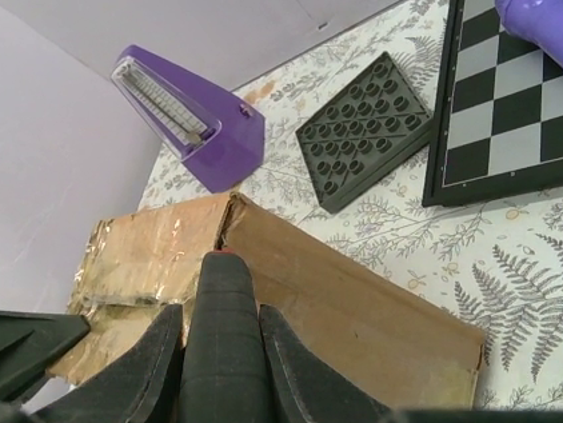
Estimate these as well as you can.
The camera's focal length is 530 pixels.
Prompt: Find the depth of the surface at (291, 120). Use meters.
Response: 0.677 m

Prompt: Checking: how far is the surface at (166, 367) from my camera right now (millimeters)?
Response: 96 mm

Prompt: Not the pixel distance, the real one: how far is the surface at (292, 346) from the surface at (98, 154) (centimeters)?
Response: 87.2 cm

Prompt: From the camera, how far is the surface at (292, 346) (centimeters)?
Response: 11.0 cm

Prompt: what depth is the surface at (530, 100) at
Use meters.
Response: 0.410 m

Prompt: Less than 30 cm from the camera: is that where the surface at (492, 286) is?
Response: No

